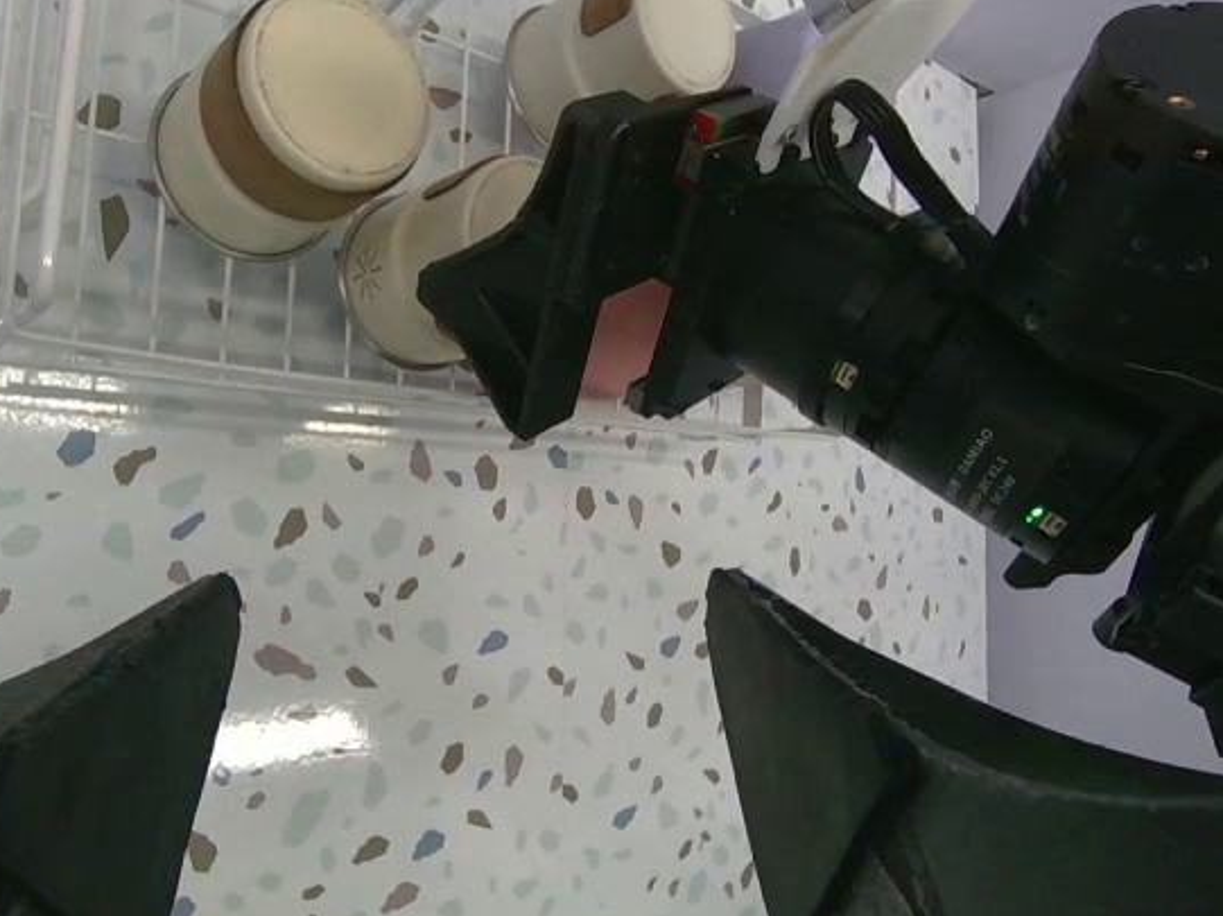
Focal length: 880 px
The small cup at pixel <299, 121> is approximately 2.5 in in width.
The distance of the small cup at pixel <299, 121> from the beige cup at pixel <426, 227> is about 2.6 in.
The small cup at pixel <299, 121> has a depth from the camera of 10.5 in.
